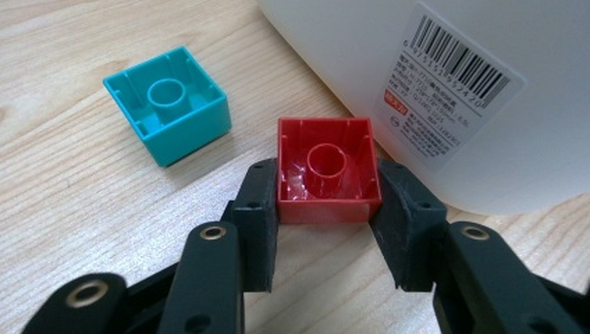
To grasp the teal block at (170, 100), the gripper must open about 3.2 cm.
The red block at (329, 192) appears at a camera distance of 8.9 cm.
